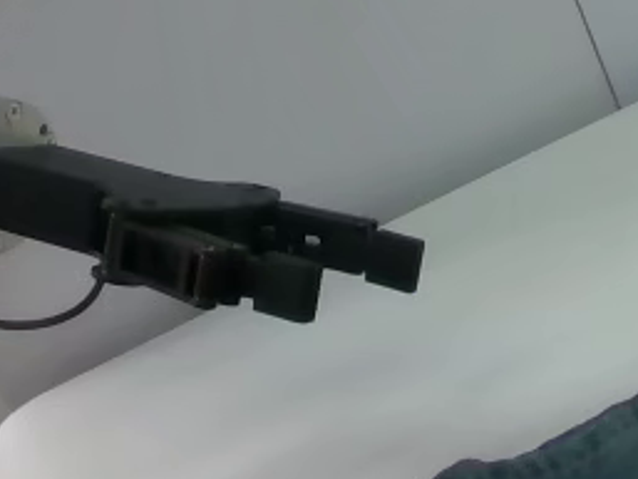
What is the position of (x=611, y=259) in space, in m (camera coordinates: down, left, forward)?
(0.009, -0.132, 0.674)

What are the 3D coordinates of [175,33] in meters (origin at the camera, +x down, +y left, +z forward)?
(-0.115, 0.081, 0.845)

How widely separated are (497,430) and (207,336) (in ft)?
0.918

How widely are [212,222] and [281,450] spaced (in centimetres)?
17.4

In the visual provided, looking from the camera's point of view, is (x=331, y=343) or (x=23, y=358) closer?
(x=331, y=343)

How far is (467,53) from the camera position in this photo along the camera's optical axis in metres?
0.875

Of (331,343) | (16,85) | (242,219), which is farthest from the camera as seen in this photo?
(16,85)

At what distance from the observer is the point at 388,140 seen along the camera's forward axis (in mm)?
883

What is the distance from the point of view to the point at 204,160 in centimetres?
86.9

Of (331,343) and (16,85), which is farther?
(16,85)

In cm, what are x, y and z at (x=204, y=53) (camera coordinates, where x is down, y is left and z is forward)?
(-10.5, 6.5, 85.1)

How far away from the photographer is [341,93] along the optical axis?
87.1 cm

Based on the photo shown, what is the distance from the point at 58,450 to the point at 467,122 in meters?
0.302

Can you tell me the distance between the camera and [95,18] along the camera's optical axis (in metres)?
0.835

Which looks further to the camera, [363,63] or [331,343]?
[363,63]

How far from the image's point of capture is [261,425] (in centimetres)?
67.7

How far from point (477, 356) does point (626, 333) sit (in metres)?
0.071

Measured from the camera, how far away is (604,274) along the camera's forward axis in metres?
0.662

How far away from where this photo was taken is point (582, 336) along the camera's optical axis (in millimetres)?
613

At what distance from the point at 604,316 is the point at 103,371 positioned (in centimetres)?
32.4

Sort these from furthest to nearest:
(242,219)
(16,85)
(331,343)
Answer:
(16,85), (331,343), (242,219)

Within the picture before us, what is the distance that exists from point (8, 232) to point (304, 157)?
367 mm

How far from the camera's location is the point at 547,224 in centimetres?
74.9
